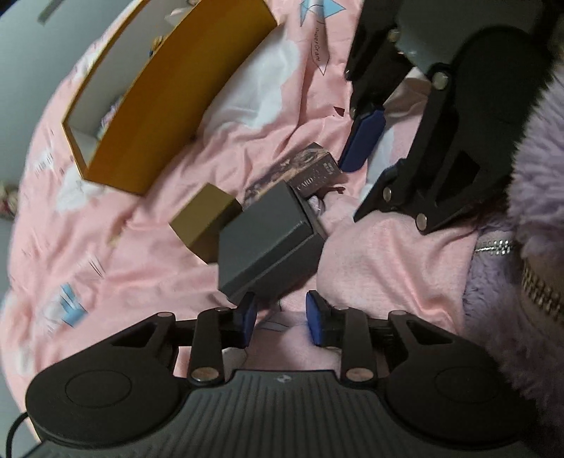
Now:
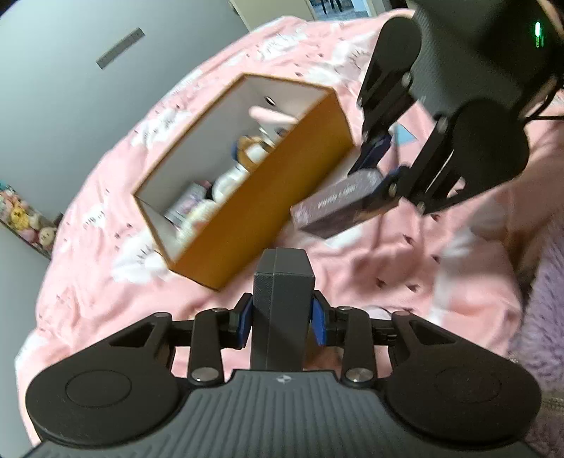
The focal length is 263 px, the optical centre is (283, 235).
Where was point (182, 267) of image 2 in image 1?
[97, 173]
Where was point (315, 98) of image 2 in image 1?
out of view
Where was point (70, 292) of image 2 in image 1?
[30, 241]
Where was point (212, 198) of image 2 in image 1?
hidden
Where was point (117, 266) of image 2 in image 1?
[60, 199]
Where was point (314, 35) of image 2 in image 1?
out of view
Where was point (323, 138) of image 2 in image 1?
[235, 19]
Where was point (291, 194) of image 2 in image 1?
[205, 80]
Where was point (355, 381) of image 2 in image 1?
on the gripper
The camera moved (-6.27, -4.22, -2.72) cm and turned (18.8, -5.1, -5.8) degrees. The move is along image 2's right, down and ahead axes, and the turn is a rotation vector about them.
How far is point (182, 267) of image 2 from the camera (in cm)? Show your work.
Same point in image 1: (97, 173)
Lens distortion: too large to triangulate
Estimated depth ≈ 28.8 cm
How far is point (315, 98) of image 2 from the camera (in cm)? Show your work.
Same point in image 1: out of view, so can't triangulate
Estimated depth ≈ 32.6 cm
